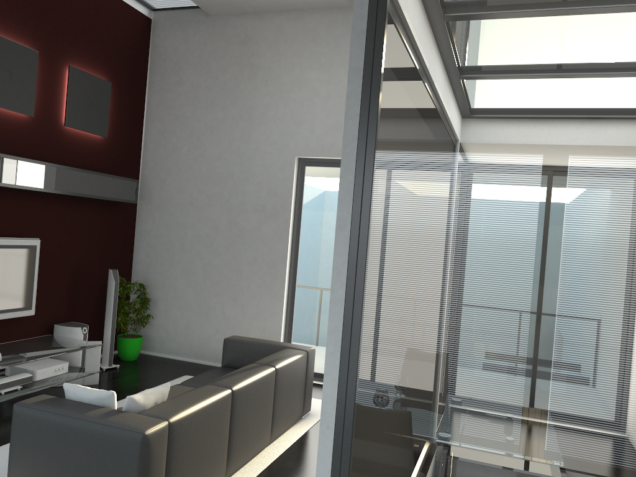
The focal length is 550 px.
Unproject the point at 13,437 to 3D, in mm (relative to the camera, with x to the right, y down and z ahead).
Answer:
(-1728, 1131, 3130)

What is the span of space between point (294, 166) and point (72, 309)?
10.3 feet

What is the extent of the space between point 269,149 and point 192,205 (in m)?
1.29

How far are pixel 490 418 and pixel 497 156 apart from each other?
772mm

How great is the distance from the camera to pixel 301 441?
15.4 ft

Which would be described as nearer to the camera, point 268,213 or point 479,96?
point 479,96

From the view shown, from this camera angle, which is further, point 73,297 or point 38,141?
point 73,297

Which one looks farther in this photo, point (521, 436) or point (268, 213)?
point (268, 213)

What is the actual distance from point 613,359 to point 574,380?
0.12m

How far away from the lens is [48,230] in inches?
239

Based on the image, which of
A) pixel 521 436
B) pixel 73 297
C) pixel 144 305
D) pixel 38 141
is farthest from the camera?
pixel 144 305

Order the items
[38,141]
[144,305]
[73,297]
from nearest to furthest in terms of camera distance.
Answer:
[38,141], [73,297], [144,305]

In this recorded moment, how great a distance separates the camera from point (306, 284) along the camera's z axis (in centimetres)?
676

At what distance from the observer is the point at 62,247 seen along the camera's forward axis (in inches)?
247

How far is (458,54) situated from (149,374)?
570cm

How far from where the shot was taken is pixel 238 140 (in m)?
6.99

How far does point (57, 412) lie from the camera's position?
121 inches

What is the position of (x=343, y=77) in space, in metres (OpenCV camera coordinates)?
(0.31, -1.92, 6.55)

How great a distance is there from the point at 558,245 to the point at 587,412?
47 cm

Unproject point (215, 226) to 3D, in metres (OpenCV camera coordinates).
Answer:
(-1.32, -0.16, 7.07)

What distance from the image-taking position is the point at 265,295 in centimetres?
682

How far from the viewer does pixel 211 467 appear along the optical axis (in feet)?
11.7

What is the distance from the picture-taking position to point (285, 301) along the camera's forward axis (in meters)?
6.78
